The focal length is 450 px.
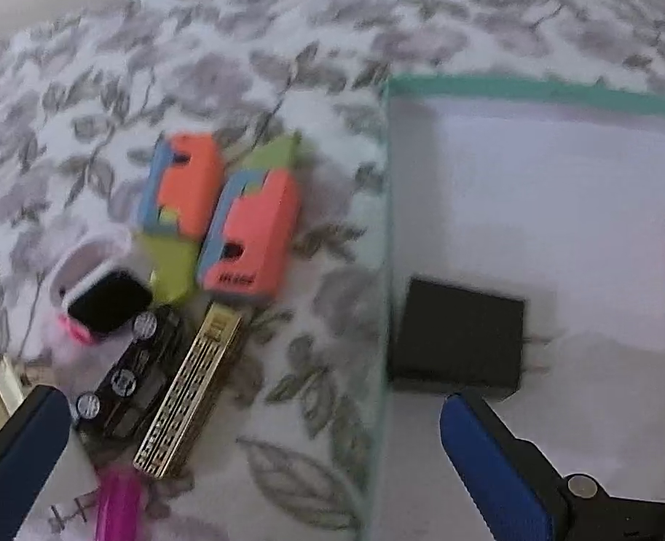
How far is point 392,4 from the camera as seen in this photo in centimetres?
31.4

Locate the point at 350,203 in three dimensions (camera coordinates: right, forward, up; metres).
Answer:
(0.010, 0.232, 0.035)

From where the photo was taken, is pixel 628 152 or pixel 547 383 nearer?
pixel 547 383

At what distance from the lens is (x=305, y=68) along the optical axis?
0.285 metres

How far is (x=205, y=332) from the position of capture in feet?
0.610

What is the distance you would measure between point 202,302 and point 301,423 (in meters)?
0.077

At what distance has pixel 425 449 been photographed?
0.171 meters

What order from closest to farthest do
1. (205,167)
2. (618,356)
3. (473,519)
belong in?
(473,519) → (618,356) → (205,167)

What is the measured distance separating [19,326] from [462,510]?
25.5cm

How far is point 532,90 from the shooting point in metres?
0.227

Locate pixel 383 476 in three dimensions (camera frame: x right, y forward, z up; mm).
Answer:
(23, 167, -82)

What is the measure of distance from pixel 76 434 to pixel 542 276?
22.5 centimetres

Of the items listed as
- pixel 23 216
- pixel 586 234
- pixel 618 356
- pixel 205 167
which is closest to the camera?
pixel 618 356

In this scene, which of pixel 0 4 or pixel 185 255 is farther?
pixel 0 4

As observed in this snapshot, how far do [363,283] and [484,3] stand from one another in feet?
0.877

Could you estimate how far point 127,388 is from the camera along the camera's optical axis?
16.8 cm

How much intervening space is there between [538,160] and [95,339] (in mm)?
257

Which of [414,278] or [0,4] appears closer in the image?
[414,278]

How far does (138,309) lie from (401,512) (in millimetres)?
148

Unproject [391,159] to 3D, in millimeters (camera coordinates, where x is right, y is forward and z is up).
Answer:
(33, 236, 59)

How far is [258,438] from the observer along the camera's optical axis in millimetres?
181

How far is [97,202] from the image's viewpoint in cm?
25.3

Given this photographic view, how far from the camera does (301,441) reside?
0.589 feet
